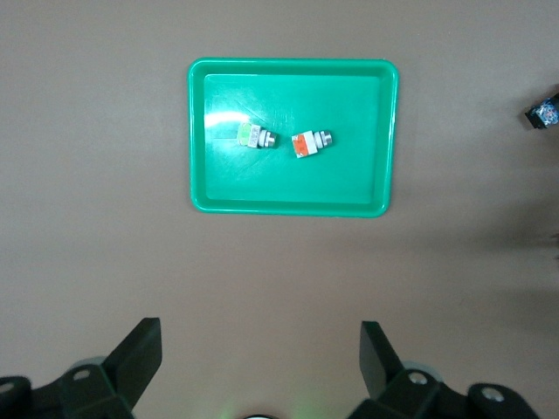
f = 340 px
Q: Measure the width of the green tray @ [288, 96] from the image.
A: roughly 336 mm
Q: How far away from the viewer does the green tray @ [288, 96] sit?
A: roughly 568 mm
